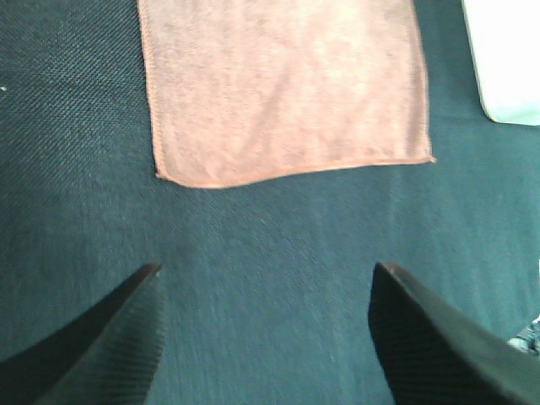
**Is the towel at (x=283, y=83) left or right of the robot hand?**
Right.

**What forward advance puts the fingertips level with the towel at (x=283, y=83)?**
The towel at (x=283, y=83) is 24.9 cm ahead.

